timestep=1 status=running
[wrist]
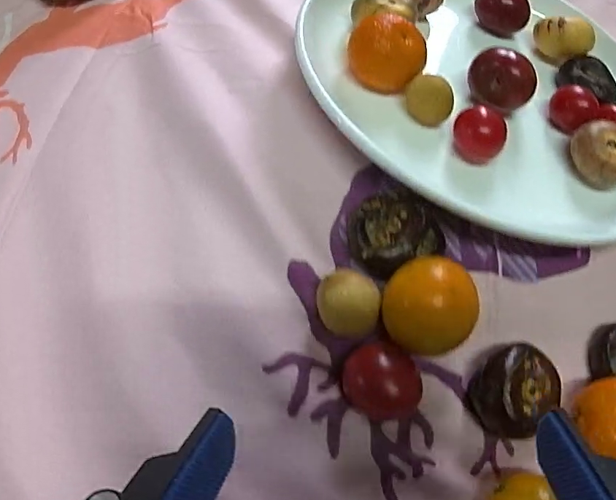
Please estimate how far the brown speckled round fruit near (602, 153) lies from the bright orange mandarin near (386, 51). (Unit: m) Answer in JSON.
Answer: {"estimate_m": 0.132}
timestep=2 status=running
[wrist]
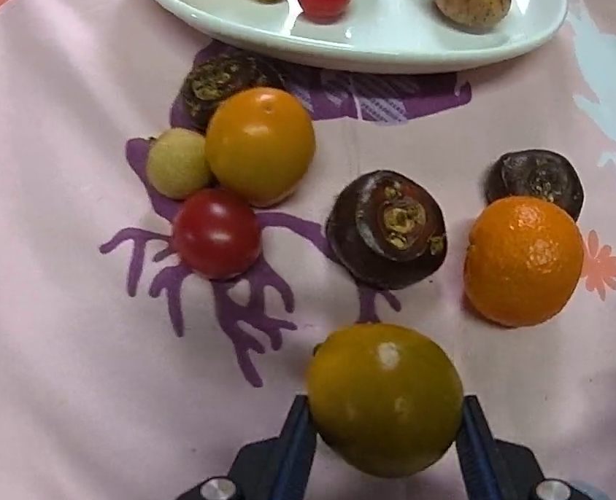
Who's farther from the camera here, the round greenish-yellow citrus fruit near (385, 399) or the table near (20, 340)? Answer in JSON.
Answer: {"estimate": "table"}
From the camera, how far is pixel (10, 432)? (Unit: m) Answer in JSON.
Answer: {"estimate_m": 0.133}
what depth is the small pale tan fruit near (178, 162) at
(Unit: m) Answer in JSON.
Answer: {"estimate_m": 0.155}
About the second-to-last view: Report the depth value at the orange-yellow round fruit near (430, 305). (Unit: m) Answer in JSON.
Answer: {"estimate_m": 0.161}
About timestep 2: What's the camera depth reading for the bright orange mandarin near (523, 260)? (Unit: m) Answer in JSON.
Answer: {"estimate_m": 0.132}
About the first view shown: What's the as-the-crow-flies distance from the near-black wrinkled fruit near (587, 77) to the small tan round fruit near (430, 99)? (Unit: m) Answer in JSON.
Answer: {"estimate_m": 0.131}
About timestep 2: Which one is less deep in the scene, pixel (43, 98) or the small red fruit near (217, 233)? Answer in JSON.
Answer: {"estimate": "small red fruit near (217, 233)"}
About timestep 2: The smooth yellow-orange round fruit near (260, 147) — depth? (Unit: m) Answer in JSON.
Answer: {"estimate_m": 0.145}
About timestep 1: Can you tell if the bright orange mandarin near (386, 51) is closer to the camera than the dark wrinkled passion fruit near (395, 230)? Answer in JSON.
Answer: {"estimate": false}
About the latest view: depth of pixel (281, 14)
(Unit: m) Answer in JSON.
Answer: {"estimate_m": 0.213}
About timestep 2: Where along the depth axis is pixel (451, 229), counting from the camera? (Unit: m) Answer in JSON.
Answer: {"estimate_m": 0.175}
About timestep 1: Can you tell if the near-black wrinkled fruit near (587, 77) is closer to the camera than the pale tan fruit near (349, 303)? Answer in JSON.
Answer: {"estimate": false}
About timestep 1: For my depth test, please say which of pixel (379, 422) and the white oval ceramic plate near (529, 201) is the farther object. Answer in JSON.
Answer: {"estimate": "white oval ceramic plate near (529, 201)"}
